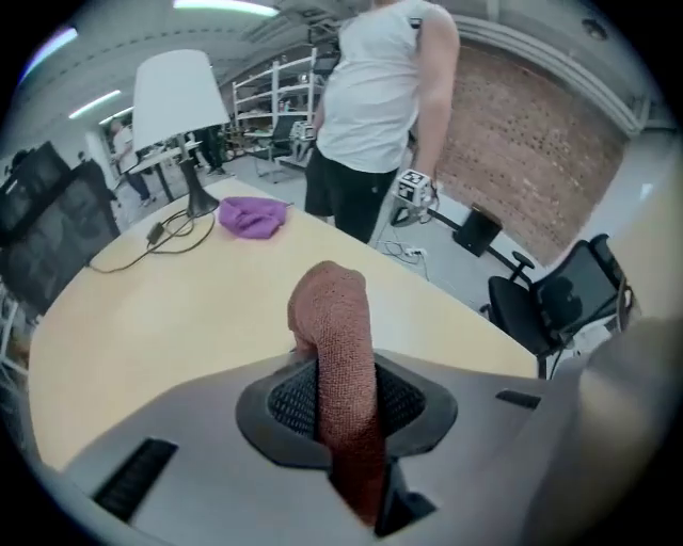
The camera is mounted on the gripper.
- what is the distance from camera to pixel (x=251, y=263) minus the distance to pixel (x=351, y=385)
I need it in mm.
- 179mm
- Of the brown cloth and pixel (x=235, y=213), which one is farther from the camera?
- pixel (x=235, y=213)
